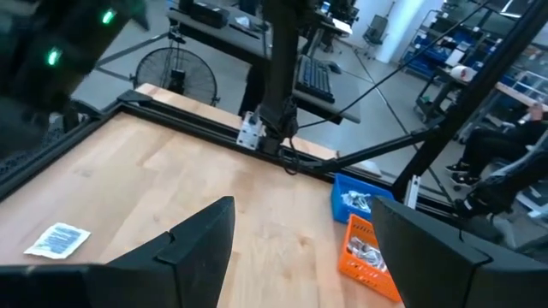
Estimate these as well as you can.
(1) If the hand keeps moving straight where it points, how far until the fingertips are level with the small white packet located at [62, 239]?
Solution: 213 millimeters
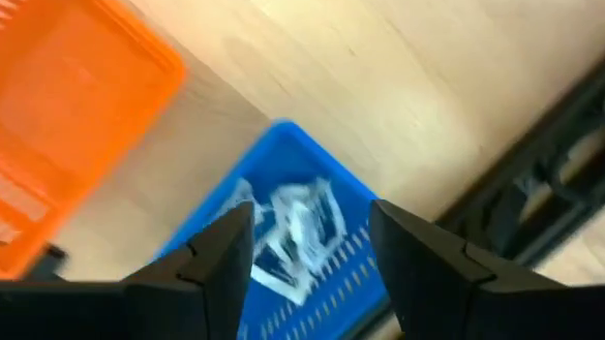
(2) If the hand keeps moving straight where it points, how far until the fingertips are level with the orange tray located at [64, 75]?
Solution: 114 millimeters
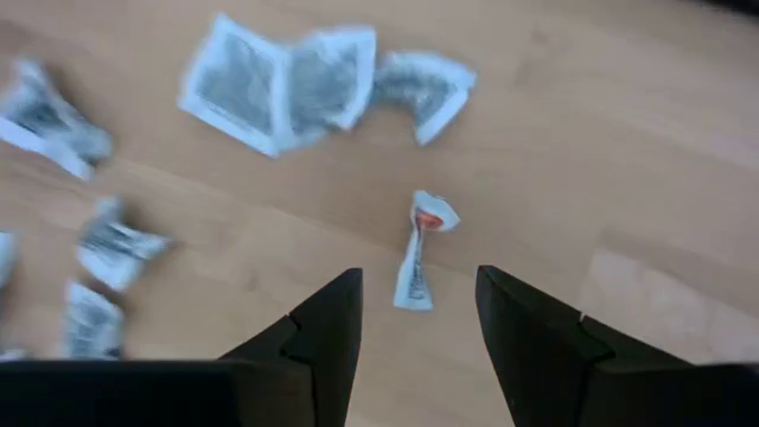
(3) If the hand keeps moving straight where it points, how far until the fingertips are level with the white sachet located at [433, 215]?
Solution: 82 millimeters
